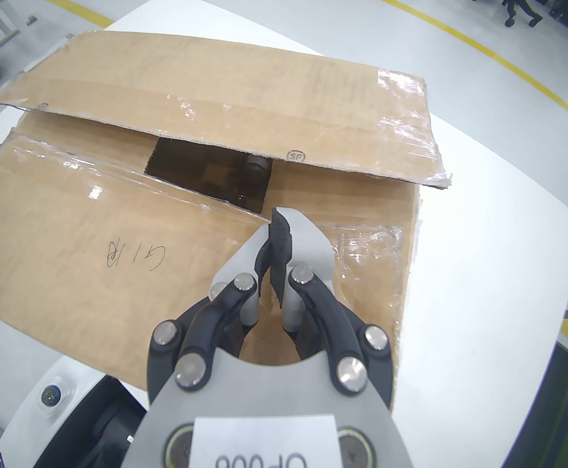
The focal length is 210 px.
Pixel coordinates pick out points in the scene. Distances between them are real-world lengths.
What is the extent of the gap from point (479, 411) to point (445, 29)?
221.2cm

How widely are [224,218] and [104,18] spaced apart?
222.0 cm

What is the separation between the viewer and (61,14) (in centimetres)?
138.4

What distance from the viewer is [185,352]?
0.199 ft

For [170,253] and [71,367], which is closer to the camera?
[170,253]

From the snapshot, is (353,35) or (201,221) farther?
(353,35)

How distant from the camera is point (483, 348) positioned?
245mm

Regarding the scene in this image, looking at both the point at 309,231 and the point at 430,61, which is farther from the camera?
the point at 430,61

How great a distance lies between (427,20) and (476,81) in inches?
24.76

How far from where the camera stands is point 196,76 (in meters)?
0.147

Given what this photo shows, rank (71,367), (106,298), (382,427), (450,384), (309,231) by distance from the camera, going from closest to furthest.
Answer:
(382,427), (309,231), (106,298), (450,384), (71,367)

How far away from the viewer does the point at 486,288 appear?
0.869 ft

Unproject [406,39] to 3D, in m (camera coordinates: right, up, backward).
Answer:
(0.889, 1.257, -1.293)

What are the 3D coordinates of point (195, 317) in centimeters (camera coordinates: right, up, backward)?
(-2.7, -3.0, -7.1)

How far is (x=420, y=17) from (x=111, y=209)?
228.9cm

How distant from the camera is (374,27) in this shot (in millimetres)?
1320

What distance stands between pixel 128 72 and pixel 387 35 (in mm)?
1847

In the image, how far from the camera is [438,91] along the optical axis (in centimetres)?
116.8

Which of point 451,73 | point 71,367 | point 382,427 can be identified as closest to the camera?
point 382,427

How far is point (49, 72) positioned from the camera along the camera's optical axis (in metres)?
0.154

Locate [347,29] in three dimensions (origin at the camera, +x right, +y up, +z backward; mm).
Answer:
(486, 1308, -1308)

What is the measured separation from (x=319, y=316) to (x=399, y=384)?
265 millimetres

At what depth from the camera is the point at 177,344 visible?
67mm
